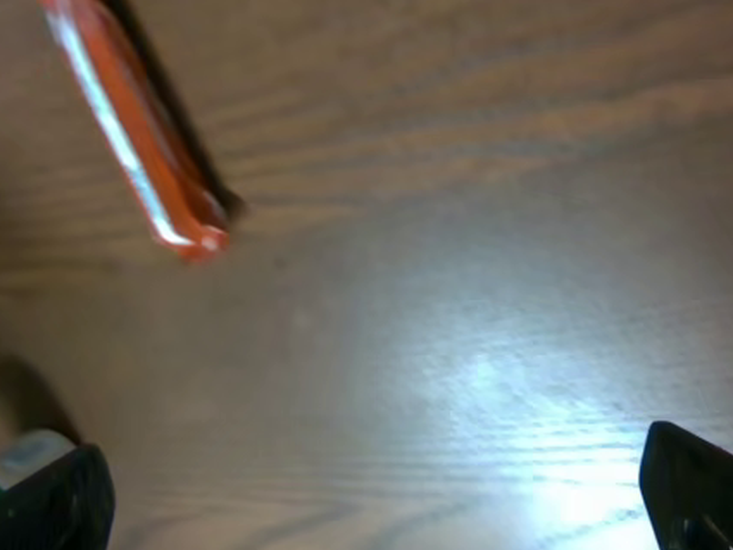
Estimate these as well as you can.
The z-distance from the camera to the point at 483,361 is 30 cm.
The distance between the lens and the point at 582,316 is 27 cm.
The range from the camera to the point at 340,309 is 31 cm.
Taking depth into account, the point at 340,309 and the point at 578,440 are 14 cm apart.
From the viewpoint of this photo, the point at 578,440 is 29 cm away.
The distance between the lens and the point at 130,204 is 33 cm.
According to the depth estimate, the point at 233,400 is 36 cm from the camera.
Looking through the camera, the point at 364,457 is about 34 cm away.
